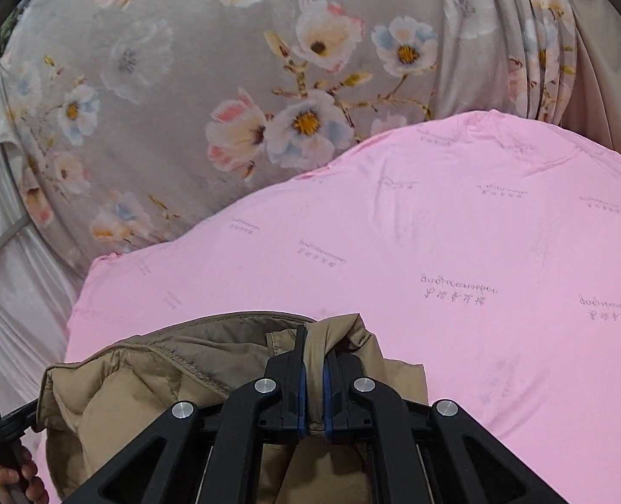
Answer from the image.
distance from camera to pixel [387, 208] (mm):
449
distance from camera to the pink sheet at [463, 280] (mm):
276
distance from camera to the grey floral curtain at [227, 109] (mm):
536
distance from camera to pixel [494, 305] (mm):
233
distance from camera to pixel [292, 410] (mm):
67
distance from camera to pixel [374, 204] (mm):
475
